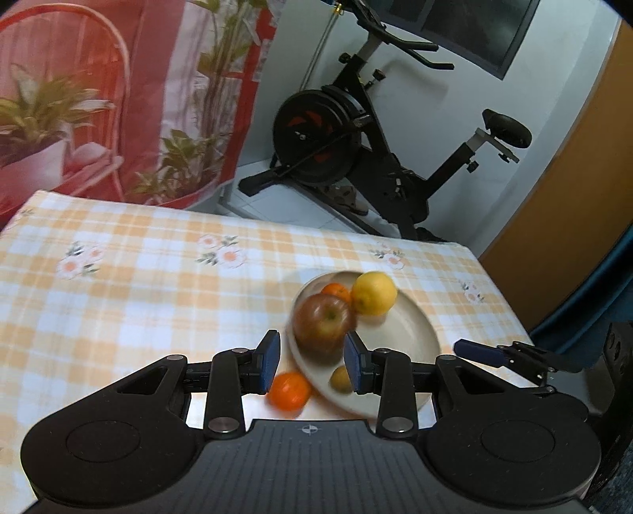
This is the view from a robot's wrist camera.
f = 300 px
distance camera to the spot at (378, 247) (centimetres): 50.3
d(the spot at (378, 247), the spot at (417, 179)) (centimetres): 75.6
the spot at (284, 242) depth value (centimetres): 43.3
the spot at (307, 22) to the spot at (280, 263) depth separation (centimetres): 67.2
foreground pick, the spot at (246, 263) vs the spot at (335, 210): spot at (246, 263)
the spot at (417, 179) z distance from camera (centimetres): 110.9
